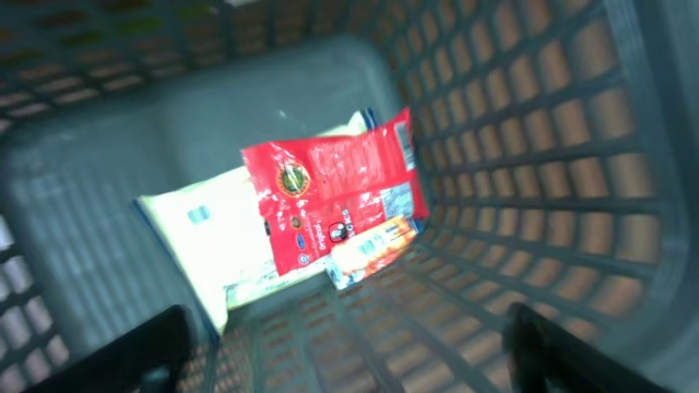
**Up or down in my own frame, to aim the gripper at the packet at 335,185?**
down

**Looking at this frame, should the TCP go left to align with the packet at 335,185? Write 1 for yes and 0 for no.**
1

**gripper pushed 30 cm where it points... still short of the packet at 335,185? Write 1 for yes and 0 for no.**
0

